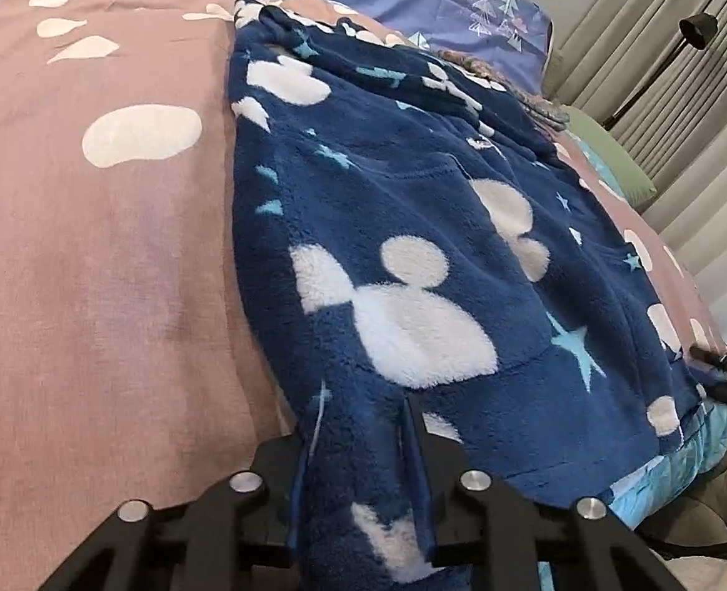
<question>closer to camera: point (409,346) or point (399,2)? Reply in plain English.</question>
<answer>The closer one is point (409,346).</answer>
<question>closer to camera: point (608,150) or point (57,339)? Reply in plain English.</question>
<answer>The closer one is point (57,339).</answer>
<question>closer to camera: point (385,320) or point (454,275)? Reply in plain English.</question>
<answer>The closer one is point (385,320).</answer>
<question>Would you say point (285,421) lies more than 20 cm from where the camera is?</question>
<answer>No</answer>
